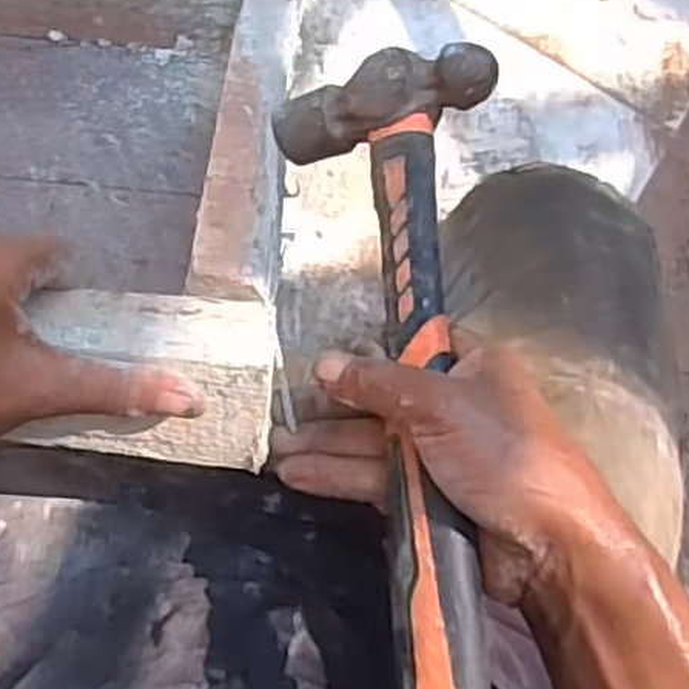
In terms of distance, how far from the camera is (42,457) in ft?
1.711

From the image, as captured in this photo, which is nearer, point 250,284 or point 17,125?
point 250,284

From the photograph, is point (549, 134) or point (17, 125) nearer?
point (17, 125)

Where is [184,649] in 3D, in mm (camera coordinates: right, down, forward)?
(-80, 144, 456)

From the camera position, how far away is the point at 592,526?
358 mm

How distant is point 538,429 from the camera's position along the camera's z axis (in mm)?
377

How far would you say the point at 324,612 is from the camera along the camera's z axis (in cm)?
45.8

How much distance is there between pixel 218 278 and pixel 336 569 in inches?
6.54

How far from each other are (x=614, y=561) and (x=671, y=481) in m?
0.177

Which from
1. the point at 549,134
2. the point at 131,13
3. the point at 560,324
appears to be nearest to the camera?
the point at 560,324

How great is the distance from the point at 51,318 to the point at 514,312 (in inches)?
10.57

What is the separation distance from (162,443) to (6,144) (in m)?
0.258

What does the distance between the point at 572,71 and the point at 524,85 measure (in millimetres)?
50

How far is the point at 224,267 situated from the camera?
0.383 m

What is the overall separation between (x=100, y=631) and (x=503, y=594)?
197 mm

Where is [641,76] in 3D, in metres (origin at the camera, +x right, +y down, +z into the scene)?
(0.282, -0.261, 0.890)

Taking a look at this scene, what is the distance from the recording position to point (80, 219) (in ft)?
1.628

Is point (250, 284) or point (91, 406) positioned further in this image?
point (250, 284)

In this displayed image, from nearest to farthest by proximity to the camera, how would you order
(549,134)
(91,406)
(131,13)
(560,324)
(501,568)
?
(91,406), (501,568), (560,324), (131,13), (549,134)

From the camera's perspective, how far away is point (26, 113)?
564 millimetres

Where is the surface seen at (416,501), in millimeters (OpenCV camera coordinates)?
(27, 61, 390)

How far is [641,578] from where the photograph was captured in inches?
14.08

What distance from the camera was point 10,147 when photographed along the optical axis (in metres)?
0.534
